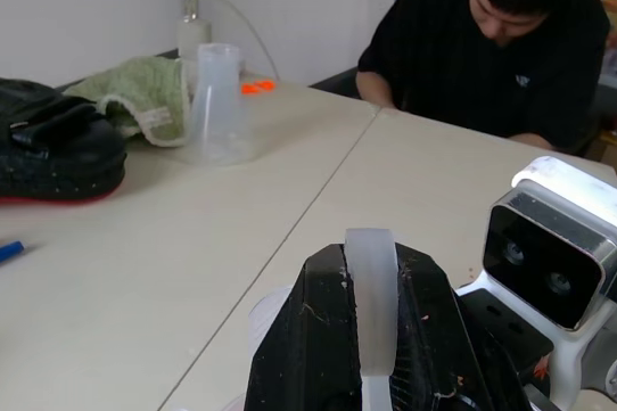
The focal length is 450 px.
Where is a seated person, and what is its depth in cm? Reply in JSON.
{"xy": [492, 43], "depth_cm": 90.6}
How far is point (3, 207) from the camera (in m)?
0.419
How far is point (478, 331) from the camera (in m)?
0.071
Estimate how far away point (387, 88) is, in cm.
106.2
